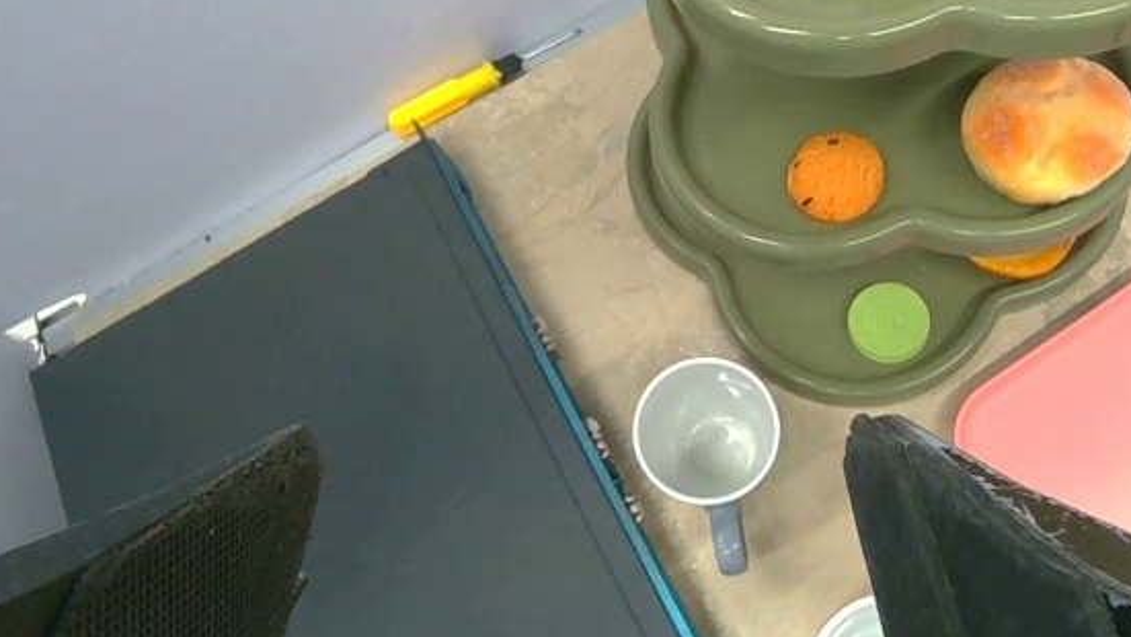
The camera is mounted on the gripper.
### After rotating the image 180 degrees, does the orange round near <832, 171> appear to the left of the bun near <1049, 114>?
no

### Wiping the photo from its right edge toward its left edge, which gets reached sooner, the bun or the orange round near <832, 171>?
the bun

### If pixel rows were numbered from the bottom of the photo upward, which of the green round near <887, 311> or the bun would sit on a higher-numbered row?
the bun

